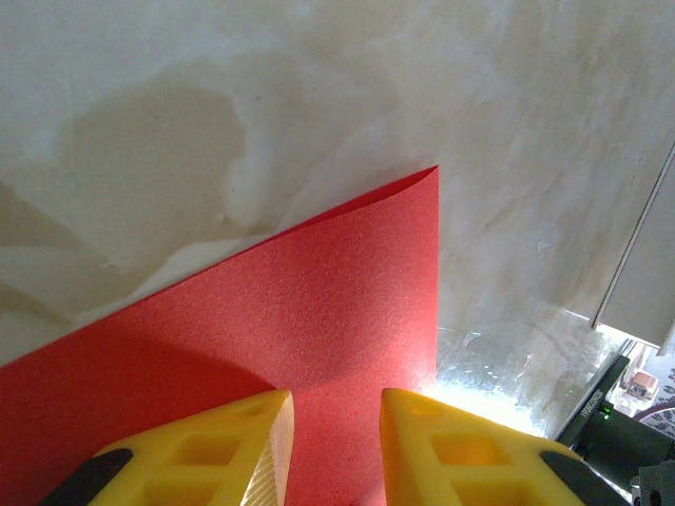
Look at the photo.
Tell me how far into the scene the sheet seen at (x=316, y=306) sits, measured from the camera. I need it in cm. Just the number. 8.7
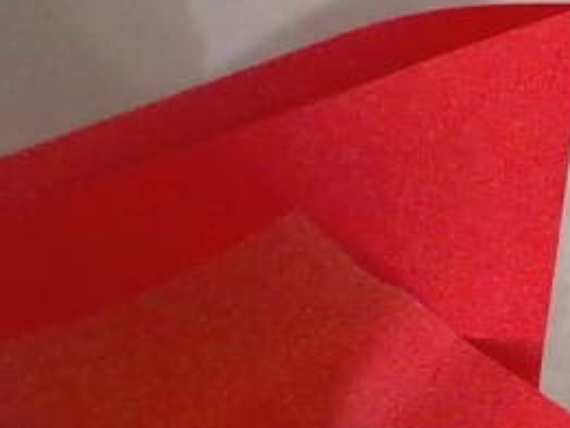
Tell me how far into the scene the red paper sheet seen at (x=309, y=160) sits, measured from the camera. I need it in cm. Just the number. 7.7
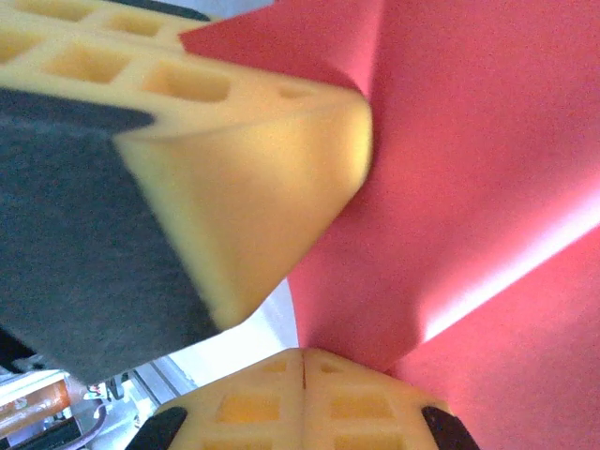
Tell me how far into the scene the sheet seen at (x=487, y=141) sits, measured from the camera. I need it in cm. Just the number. 5.2
